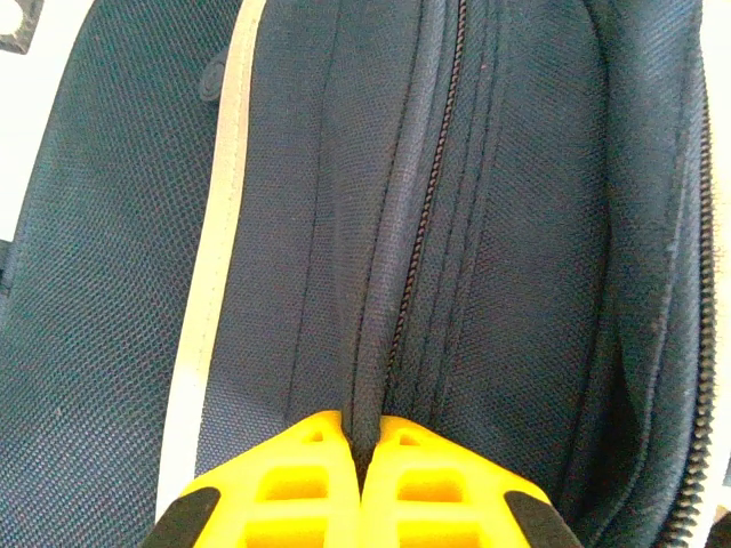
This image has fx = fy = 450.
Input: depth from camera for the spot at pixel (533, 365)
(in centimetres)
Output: Looks like 9.0 centimetres.
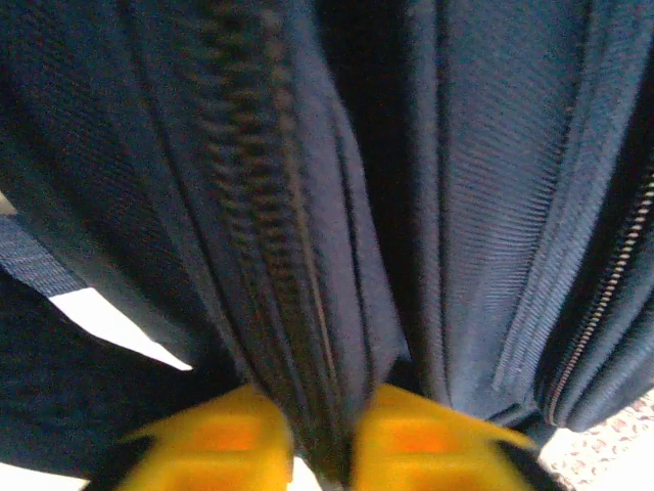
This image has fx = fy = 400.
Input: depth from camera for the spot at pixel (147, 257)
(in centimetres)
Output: Looks like 7.6 centimetres.
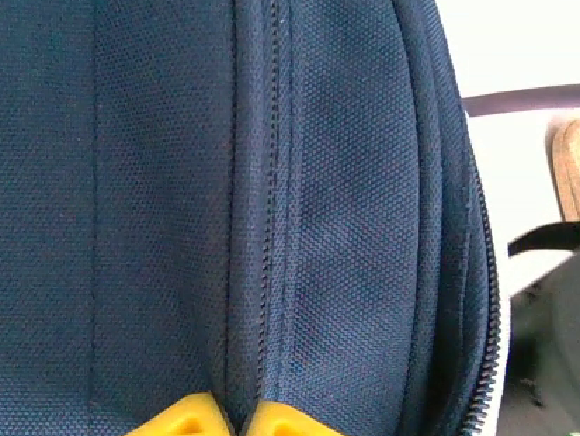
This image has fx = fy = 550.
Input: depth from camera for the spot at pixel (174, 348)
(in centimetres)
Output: Looks like 11.0 centimetres.
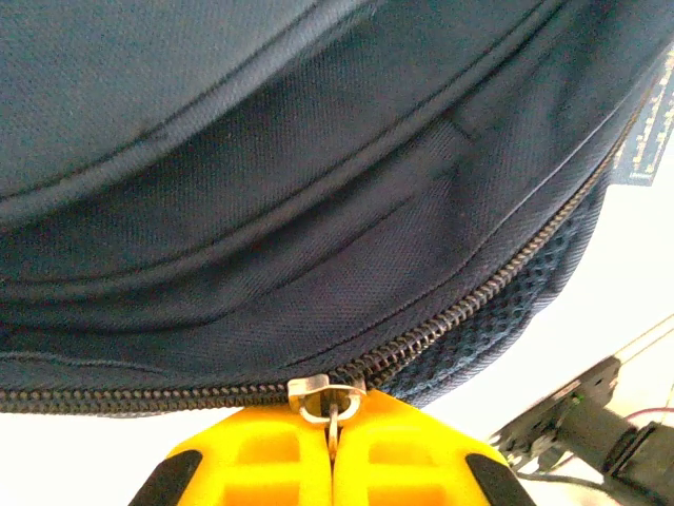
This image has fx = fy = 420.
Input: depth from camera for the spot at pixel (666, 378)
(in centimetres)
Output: Looks like 62.5 centimetres.
